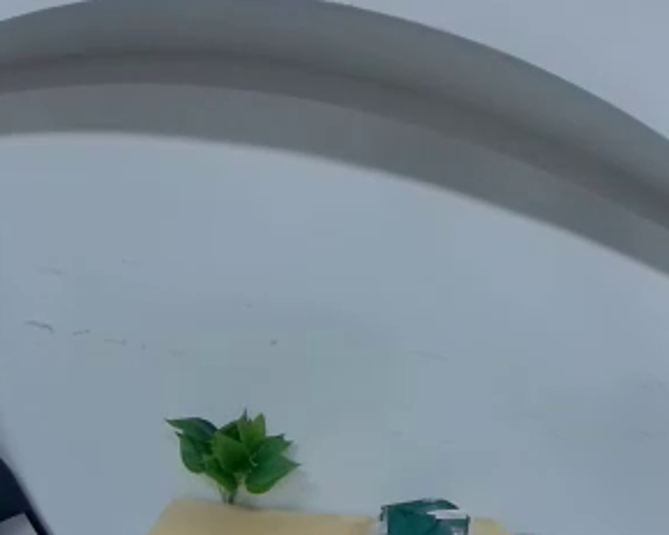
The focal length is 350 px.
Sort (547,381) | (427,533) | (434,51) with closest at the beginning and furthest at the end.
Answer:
(427,533) → (434,51) → (547,381)

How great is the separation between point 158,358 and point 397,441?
0.43 metres

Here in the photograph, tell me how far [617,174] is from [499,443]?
1.958 ft

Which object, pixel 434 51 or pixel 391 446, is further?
pixel 391 446

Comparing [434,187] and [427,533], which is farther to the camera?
[434,187]

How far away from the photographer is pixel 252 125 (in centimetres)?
61.3

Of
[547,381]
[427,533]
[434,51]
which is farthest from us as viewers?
[547,381]

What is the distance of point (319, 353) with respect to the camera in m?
0.57

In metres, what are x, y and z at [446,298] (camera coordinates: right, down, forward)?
(0.182, 0.047, 0.560)

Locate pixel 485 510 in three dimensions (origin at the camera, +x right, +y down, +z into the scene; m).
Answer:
(0.266, 0.463, 0.510)

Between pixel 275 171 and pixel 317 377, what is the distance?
338mm

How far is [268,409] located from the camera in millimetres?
564

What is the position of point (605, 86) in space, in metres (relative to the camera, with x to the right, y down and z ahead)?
(0.370, -0.304, 0.416)

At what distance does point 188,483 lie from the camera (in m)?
0.56

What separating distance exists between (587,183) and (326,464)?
716mm

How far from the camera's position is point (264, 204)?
59.8 cm

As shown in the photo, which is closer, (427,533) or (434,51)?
(427,533)

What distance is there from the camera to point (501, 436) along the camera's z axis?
525 millimetres

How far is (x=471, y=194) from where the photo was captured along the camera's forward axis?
57.5 centimetres

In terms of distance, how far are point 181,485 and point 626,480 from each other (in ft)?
3.07

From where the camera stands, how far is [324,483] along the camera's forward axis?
1.782 feet

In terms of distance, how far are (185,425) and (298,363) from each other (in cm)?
21.9

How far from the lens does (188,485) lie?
1.838 ft
